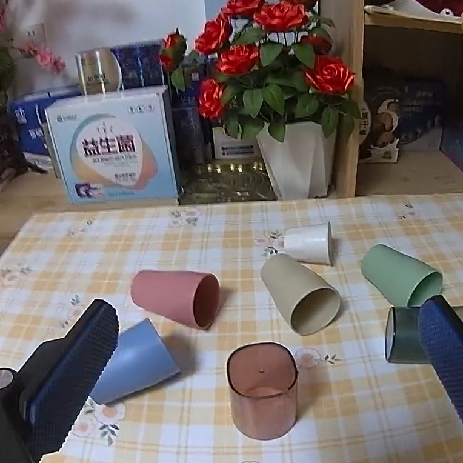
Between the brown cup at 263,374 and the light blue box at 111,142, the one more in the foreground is the brown cup.
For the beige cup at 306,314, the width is 62 mm.
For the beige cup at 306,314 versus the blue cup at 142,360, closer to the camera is the blue cup.
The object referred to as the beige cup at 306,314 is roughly 117 mm long.
